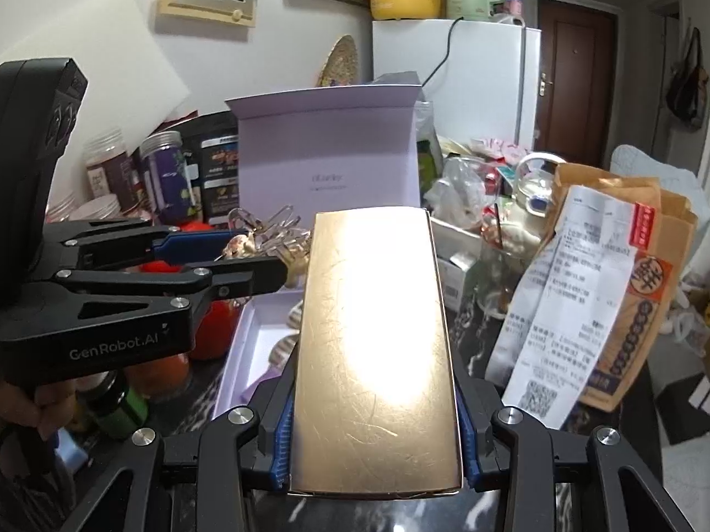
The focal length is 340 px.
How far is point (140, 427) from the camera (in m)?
0.282
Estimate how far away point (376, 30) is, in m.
0.870
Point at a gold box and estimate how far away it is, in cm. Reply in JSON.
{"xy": [375, 397], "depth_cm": 8.8}
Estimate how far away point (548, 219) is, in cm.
31.5
